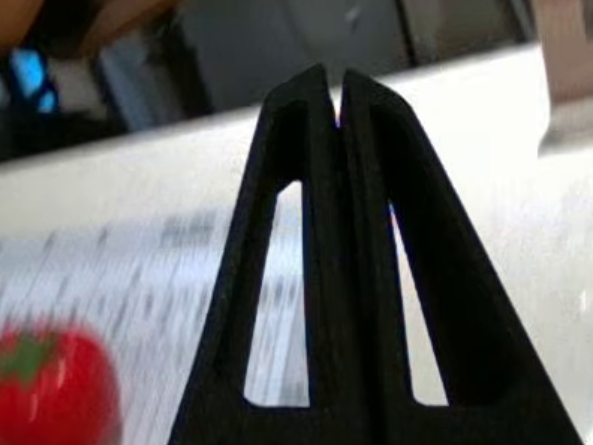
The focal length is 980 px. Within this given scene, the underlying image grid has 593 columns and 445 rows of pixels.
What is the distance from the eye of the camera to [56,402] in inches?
18.45

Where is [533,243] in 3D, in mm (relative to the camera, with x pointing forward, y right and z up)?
(563, 134, -11)

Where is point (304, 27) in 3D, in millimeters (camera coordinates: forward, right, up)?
(2063, 17, 416)

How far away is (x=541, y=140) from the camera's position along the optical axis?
643 mm

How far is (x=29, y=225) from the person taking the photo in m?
0.709

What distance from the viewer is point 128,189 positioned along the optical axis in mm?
722

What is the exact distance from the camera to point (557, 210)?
58.3 cm

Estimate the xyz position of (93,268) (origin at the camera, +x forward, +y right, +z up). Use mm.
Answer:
(647, -134, -30)

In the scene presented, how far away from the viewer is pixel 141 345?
1.876ft

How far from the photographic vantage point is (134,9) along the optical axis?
49.77 inches

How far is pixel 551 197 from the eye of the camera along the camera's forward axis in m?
0.592

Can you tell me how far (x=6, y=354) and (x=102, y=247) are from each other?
18.7 cm

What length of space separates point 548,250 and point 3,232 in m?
0.387

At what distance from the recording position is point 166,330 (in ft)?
1.894
